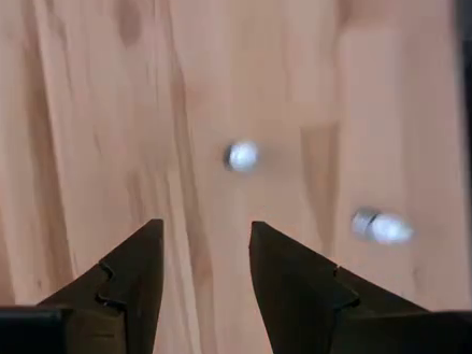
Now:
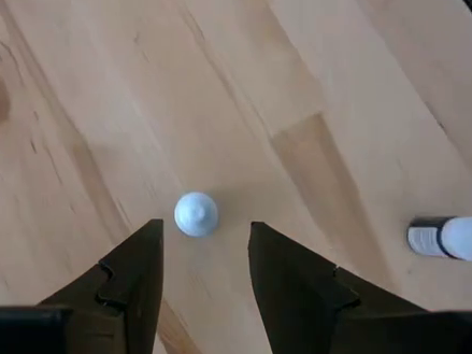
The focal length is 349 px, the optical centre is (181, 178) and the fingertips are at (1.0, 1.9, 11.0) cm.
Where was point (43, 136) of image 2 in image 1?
[156, 67]
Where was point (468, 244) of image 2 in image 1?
[382, 232]
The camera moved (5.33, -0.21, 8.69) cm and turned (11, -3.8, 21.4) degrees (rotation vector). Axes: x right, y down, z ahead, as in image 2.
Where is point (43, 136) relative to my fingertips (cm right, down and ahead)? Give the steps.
Match in image 1: (156, 67)
Lens distortion: small
Corrected for the turn = (156, 67) rotated by (-11, 3.8, -21.4) degrees = (154, 148)
Shift in x = 154 − 43 = 111 px
Pixels from centre = 154 − 181 = -27 px
Depth = (focal length × move right − pixels from centre × move ahead) / shift = (349 × 5.33 − (-27) × 8.69) / 111 = (1860.17 − (-234.63)) / 111 = 2094.8 / 111 = 18.9 cm
Right of the camera = (x − centre x) × depth / focal length = (43 − 181) × 18.9 / 349 = -7.5 cm
Down from the camera = (y − centre y) × depth / focal length = (136 − 178) × 18.9 / 349 = -2.3 cm
From the fingertips = (right, down, depth) − fingertips = (-7.5, -2.3, 18.9) − (1.0, 1.9, 11.0) = (-8.5, -4.2, 7.9) cm
Would the fingertips close on that exact spot? no
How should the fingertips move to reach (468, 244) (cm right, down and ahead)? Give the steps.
Match in image 1: (382, 232)
Lens distortion: small
Corrected for the turn = (382, 232) rotated by (-11, 3.8, -21.4) degrees = (439, 217)
Shift in x = 439 − 468 = -29 px
Pixels from centre = 439 − 181 = 258 px
Depth = (focal length × move right − pixels from centre × move ahead) / shift = (349 × 5.33 − 258 × 8.69) / (-29) = (1860.17 − 2242.02) / (-29) = -381.85 / (-29) = 13.2 cm
Right of the camera = (x − centre x) × depth / focal length = (468 − 181) × 13.2 / 349 = 10.9 cm
Down from the camera = (y − centre y) × depth / focal length = (244 − 178) × 13.2 / 349 = 2.5 cm
From the fingertips = (right, down, depth) − fingertips = (10.9, 2.5, 13.2) − (1.0, 1.9, 11.0) = (9.9, 0.6, 2.2) cm
Would the fingertips close on that exact spot? no
